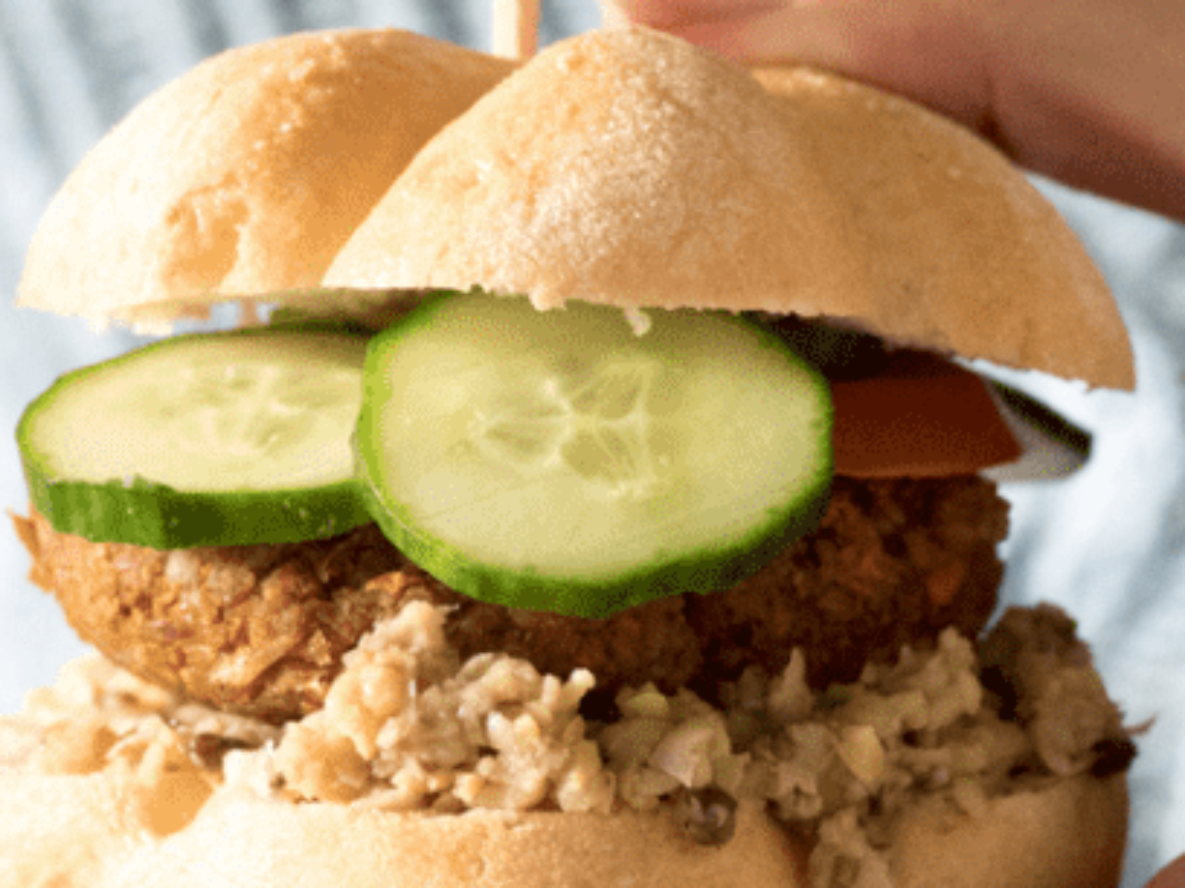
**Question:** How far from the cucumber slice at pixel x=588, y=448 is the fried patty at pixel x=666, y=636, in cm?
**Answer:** 2.3 centimetres

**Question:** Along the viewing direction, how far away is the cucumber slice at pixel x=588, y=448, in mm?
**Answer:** 422 millimetres

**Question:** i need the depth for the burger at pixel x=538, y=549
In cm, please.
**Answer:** 41.3 centimetres

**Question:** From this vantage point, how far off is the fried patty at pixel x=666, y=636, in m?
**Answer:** 0.436 metres

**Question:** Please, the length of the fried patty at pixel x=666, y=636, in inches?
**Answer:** 3.2 inches

